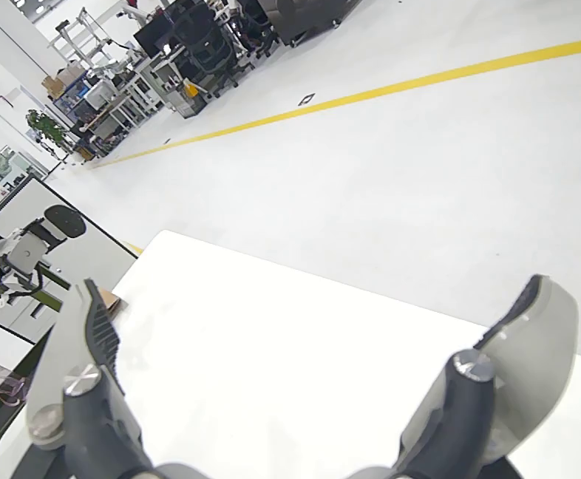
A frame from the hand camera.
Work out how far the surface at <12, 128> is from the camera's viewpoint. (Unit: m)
6.26 meters
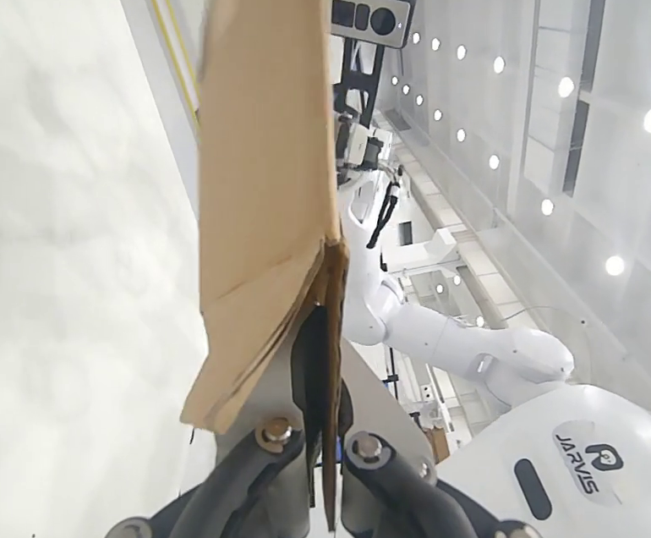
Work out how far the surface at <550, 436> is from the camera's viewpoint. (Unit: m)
0.42 meters
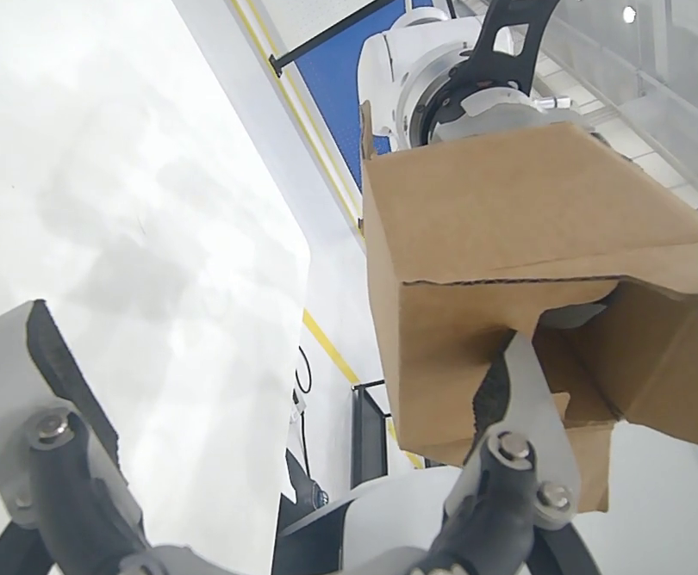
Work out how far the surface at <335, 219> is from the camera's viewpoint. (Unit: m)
3.15 meters
